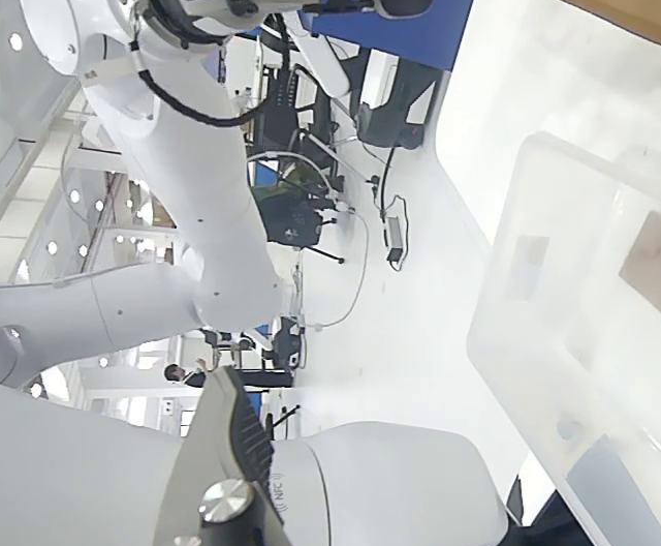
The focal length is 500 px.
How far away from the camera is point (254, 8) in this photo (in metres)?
0.30

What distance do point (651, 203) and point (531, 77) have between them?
23.6 centimetres

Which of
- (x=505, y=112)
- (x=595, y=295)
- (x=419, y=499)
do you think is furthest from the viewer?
(x=505, y=112)

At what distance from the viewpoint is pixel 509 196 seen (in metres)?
0.38

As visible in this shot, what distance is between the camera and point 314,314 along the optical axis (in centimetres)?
380.6

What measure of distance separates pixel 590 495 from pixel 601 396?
0.12 m

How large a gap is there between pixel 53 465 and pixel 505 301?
1.235 feet

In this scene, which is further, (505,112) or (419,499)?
(505,112)

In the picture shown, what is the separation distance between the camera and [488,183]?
0.58 meters

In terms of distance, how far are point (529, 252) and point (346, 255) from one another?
2.85 meters

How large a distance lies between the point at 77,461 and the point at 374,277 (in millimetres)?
2460

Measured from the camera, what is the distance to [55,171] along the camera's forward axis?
18.330ft

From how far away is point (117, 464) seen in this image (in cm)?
42.5

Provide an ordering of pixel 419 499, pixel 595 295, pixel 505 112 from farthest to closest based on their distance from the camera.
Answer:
pixel 505 112
pixel 419 499
pixel 595 295

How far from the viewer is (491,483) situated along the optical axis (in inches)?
20.61

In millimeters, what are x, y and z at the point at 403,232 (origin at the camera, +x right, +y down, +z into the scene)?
(389, -220, 2497)

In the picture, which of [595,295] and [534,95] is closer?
[595,295]

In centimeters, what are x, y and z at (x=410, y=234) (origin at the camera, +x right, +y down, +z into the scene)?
(41.5, -20.5, 243.4)

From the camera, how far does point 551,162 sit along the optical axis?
1.178 ft

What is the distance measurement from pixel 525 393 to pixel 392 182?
2.42 m

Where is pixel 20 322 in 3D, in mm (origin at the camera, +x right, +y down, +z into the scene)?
(-303, 50, 581)

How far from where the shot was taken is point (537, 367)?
0.42 m

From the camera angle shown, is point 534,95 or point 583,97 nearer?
point 583,97
